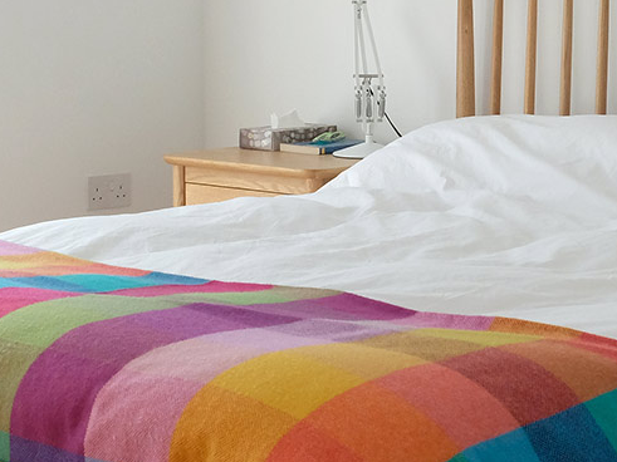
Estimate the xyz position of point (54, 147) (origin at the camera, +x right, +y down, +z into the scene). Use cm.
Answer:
(-68, -23, 402)

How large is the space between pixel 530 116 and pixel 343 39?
0.91 metres

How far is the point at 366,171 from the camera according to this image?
124 inches

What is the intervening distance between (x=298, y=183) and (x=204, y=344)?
1.86 metres

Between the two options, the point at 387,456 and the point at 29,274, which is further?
the point at 29,274

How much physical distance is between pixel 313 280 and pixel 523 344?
58 cm

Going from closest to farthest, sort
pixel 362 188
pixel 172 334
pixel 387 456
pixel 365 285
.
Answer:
pixel 387 456
pixel 172 334
pixel 365 285
pixel 362 188

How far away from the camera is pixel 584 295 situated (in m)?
2.04

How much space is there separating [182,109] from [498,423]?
3.01 metres

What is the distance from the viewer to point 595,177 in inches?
112

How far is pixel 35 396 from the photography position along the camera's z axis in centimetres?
160

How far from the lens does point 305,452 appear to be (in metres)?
1.34

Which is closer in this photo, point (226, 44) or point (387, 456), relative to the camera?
point (387, 456)

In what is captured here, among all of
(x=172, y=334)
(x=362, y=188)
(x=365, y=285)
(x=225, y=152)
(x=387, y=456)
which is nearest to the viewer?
(x=387, y=456)

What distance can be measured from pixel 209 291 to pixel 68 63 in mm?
2161

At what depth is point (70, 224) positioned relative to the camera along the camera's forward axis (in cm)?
266

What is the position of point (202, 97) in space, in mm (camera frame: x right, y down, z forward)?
(-309, -395, 4362)

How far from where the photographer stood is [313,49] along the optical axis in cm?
404

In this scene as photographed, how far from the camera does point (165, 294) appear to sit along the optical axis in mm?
1958

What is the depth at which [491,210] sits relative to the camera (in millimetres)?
2747

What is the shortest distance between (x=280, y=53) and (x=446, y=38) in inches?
23.2

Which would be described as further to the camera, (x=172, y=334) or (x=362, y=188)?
(x=362, y=188)

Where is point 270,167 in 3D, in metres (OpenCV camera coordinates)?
(-0.09, -0.15, 3.45)
